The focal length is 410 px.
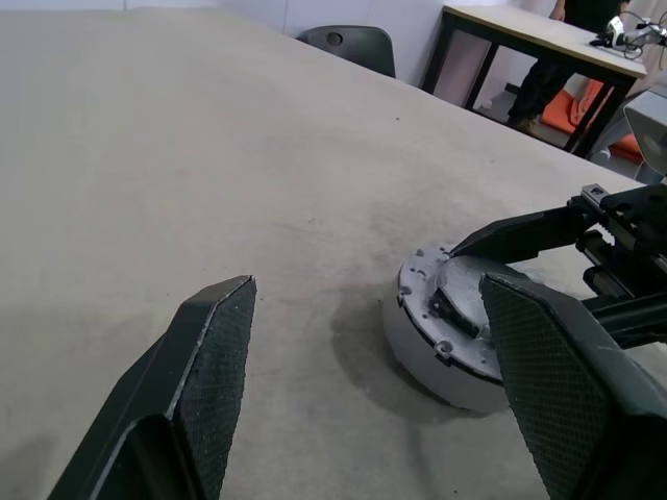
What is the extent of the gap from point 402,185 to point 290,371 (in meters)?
0.213

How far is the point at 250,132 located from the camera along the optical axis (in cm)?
36.2

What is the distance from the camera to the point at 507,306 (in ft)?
0.304

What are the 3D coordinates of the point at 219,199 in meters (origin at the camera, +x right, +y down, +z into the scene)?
(-0.075, -0.037, 0.276)

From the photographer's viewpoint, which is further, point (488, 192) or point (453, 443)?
point (488, 192)

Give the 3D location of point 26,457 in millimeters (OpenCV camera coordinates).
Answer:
(-105, 70, 140)

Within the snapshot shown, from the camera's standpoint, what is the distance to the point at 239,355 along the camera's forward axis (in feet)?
0.297

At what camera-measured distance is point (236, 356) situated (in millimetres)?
88

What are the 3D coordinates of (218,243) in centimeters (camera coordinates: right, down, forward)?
(-6.7, -0.6, 24.3)

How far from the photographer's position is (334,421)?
0.174 m

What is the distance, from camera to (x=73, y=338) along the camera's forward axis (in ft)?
0.577

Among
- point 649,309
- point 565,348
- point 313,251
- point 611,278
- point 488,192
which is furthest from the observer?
point 488,192

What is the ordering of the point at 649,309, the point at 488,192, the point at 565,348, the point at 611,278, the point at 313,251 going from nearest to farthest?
the point at 565,348 < the point at 649,309 < the point at 611,278 < the point at 313,251 < the point at 488,192

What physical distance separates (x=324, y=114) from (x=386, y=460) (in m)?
0.357

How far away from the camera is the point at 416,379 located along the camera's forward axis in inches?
7.90

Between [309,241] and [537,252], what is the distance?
0.441 ft

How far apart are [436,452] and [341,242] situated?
13.9 centimetres

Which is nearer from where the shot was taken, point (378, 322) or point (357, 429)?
point (357, 429)

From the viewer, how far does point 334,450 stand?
16.5 cm

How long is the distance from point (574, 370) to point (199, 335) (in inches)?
2.45

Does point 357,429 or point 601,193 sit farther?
point 601,193

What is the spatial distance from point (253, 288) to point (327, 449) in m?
0.092

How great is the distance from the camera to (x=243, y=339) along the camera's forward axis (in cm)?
9.6
